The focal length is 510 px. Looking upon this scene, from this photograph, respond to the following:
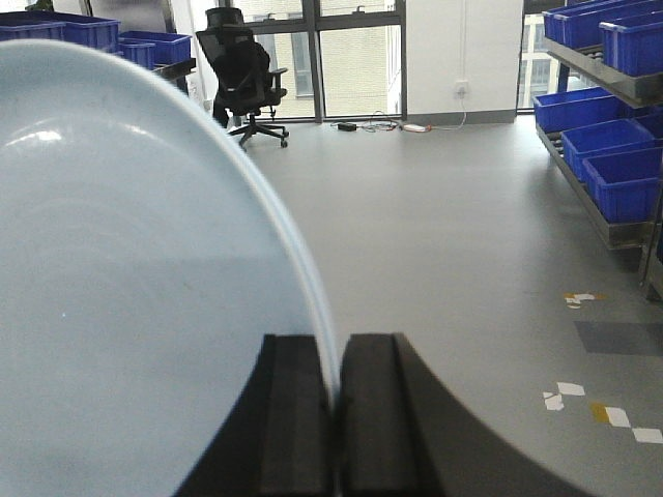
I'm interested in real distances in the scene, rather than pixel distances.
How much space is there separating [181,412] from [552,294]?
1.949m

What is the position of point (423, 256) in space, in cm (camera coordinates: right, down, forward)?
(40.1, 10.9, 225.2)

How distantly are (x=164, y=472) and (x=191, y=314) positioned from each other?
0.047 metres

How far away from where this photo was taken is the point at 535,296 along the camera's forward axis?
6.217 ft

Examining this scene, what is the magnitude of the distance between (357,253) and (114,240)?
7.177 ft

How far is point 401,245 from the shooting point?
2.363 meters

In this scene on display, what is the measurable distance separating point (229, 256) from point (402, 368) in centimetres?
6.5

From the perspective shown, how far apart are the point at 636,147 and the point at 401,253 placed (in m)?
1.061

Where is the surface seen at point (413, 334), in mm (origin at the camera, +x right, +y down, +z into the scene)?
(280, 353, 1755)

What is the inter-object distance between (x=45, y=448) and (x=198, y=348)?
60 mm

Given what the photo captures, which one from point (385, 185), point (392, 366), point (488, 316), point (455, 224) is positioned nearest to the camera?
point (392, 366)

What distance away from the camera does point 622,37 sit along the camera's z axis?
1.738 metres

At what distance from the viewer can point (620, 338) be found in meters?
1.649

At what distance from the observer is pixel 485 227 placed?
2468 mm

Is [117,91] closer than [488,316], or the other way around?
[117,91]

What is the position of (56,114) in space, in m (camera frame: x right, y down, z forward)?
(-0.079, -0.034, 0.150)

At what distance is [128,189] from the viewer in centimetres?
15.5

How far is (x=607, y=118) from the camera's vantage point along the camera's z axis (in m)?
3.039

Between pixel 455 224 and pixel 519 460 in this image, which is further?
pixel 455 224

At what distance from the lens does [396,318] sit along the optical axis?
1847 mm

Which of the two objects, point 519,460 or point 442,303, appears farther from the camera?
point 442,303

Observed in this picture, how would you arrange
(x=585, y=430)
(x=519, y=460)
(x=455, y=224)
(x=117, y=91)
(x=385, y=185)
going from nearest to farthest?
(x=519, y=460)
(x=117, y=91)
(x=585, y=430)
(x=455, y=224)
(x=385, y=185)

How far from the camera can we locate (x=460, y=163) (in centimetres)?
336.4
